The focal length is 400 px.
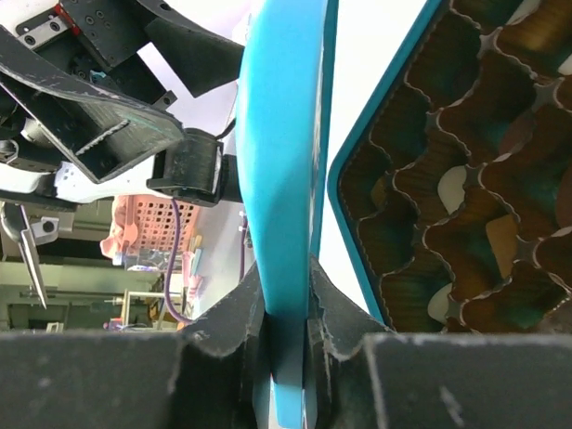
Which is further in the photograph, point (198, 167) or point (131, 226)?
point (131, 226)

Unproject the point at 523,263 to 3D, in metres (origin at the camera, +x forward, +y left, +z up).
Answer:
(0.157, -0.094, -0.019)

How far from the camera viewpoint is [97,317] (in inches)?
167.75

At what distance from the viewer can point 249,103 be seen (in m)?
0.065

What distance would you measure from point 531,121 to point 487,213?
0.160 feet

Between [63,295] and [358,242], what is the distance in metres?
4.626

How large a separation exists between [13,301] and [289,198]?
16.726 ft

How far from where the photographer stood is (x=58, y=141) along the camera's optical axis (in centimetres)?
24.0

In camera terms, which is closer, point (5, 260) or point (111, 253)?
point (111, 253)

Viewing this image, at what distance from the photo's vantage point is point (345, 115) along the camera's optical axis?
0.384 m

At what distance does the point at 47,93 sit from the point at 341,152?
0.177 m

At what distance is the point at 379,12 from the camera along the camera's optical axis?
349 millimetres

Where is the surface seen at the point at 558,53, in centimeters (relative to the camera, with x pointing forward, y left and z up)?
(16.7, -11.6, 6.8)

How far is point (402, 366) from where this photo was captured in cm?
3.3

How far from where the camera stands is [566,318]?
15.9 centimetres

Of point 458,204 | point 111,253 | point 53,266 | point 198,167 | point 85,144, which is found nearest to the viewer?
point 458,204

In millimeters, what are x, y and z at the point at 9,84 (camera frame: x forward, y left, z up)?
(224, 154, 72)

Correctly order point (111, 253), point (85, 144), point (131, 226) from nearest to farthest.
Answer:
1. point (85, 144)
2. point (131, 226)
3. point (111, 253)

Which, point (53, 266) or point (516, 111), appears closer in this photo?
point (516, 111)

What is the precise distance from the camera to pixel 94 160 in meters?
0.252

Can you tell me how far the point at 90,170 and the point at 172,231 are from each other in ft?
2.458

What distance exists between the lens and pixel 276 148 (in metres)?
0.066

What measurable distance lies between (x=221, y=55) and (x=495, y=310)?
0.749ft
